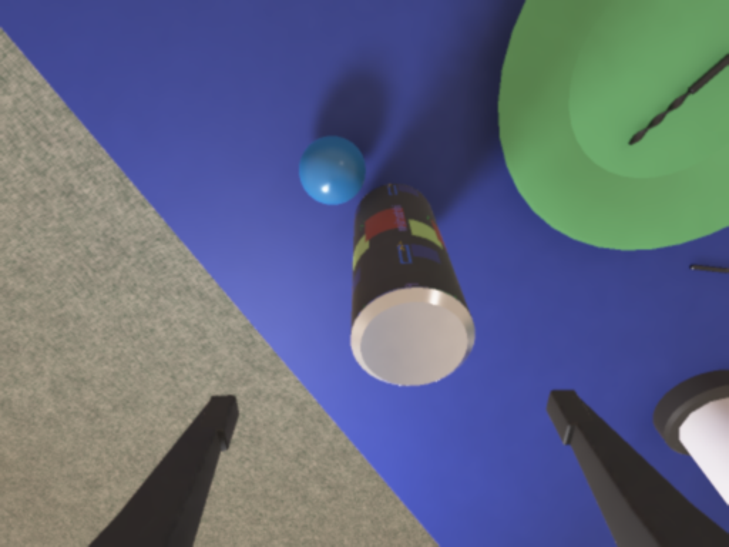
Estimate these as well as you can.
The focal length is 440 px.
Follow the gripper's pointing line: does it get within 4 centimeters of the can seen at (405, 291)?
Yes
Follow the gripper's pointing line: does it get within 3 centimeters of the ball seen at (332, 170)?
No
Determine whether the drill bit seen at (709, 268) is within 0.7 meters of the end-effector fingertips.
Yes
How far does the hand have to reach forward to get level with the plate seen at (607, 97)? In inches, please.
6 inches
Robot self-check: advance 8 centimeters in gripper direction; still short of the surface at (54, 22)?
Yes
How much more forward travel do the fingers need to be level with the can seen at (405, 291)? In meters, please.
0.04 meters
